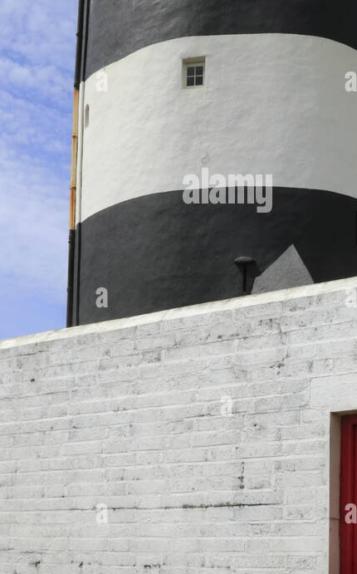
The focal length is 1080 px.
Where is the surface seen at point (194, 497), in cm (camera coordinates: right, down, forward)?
(17, 214, 1106)

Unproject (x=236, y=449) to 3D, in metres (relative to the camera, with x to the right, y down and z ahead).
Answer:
(0.58, 1.61, 10.77)

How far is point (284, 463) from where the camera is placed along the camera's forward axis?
34.0 ft

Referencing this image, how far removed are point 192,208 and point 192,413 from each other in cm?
551

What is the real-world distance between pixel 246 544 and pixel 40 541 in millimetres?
3132

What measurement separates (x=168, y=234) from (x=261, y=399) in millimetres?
5937

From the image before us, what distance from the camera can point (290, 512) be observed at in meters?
10.2

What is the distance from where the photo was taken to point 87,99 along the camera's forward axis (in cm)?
1838

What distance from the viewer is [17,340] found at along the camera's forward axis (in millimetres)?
13599

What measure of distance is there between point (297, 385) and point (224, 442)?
1.07 m

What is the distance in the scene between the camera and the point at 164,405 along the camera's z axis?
11509 mm

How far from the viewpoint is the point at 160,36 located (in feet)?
55.8

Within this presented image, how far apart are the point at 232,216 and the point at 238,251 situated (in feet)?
1.79

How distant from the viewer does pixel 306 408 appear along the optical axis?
10.3m

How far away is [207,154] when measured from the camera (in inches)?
639

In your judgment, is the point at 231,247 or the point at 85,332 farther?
the point at 231,247

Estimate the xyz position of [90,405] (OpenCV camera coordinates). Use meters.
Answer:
(-0.99, 1.34, 12.35)

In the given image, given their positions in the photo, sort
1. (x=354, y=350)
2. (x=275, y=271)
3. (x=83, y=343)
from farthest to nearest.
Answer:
1. (x=275, y=271)
2. (x=83, y=343)
3. (x=354, y=350)

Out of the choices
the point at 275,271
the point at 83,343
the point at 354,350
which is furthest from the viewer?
the point at 275,271

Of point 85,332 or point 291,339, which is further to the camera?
point 85,332

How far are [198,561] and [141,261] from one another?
21.0 ft

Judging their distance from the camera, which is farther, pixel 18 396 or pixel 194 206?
pixel 194 206

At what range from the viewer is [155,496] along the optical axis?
11.4m
